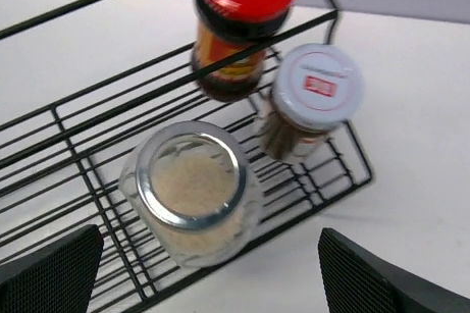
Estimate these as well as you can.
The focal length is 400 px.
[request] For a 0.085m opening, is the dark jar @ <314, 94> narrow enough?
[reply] Yes.
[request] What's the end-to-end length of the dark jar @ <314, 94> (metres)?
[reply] 0.103m.
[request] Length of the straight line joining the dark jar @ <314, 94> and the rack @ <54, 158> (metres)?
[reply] 0.333m.
